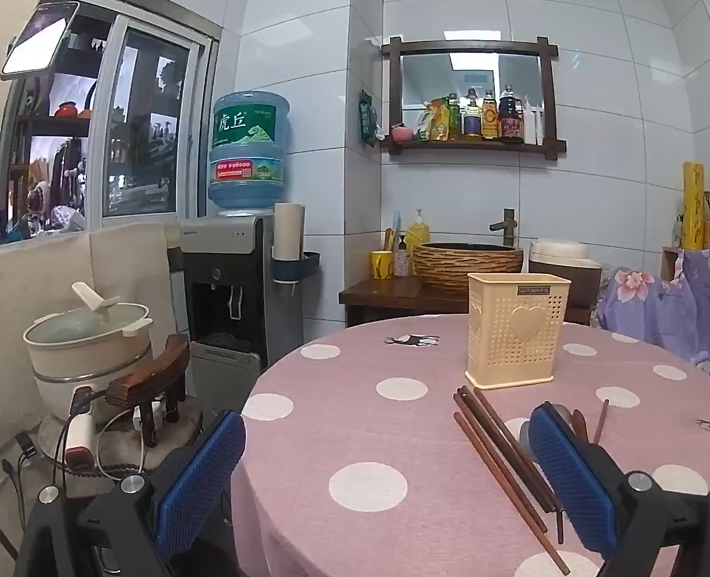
Operator: Compute the depth of point [579, 59] in camera coordinates. (in centimeters)
Robot: 107.2 cm.
Operator: Looking at this photo, what's the depth of point [622, 367] in centimeters?
Robot: 47.4 cm.
Operator: What's the camera depth reading for point [199, 121] in centimeters?
Robot: 111.6 cm.
Operator: Quick one: depth of point [511, 386] in centimeters?
Robot: 45.7 cm.
